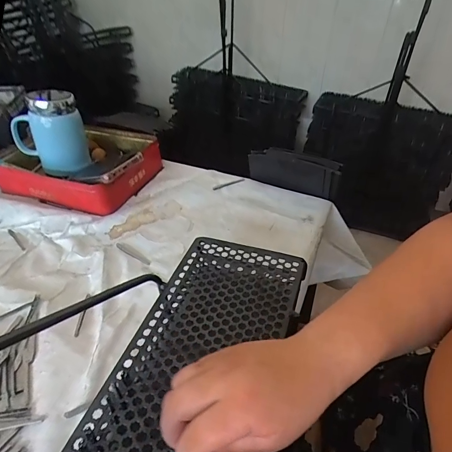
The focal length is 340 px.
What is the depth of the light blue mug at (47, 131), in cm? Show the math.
Endpoints: (54, 89), (54, 175)
Real size: about 16.0 cm
Size in the image = 175 - 89 = 86 px
Depth = focal length * real size / size in the image = 340 * 16.0 / 86 = 63.3 cm
